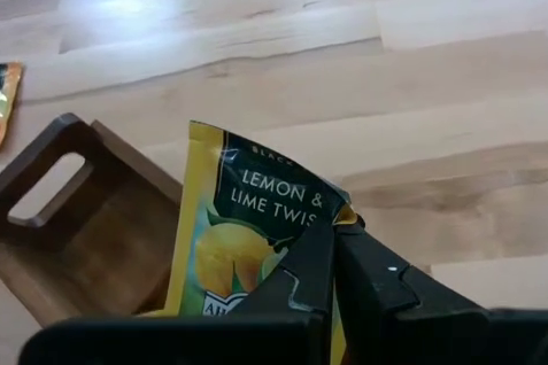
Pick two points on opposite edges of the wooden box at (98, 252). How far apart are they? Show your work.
Real size: about 9.1 cm
Opposite edges: (9, 163), (148, 302)
Size in pixels = sqrt((148 - 9)^2 + (302 - 163)^2) = 197 px
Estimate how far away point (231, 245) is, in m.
0.113
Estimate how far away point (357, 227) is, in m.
0.098
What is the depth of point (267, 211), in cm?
11.2
